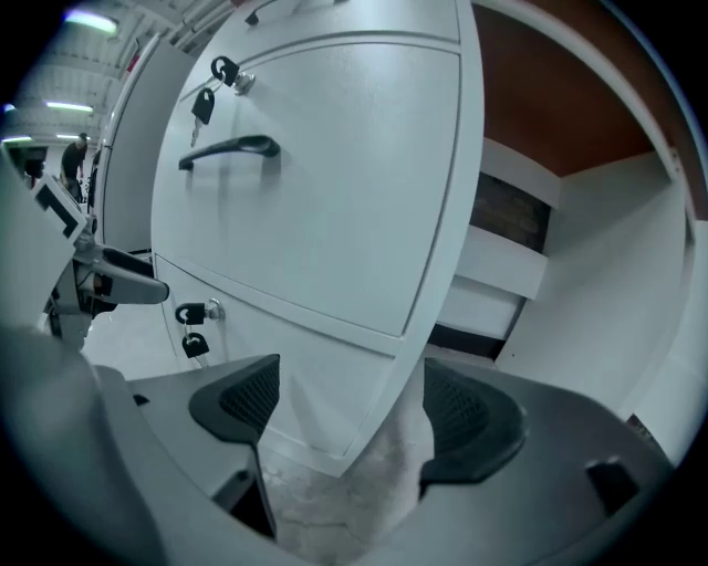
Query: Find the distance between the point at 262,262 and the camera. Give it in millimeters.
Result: It's 96 millimeters away.
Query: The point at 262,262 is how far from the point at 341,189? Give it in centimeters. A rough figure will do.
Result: Around 6 centimeters, point to point.
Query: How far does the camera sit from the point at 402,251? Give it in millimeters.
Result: 76 millimeters, roughly.
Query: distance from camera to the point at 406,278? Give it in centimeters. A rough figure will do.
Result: Estimated at 8 centimeters.
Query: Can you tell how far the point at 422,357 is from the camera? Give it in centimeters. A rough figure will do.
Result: I'd estimate 49 centimeters.
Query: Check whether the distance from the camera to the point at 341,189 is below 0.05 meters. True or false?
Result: false
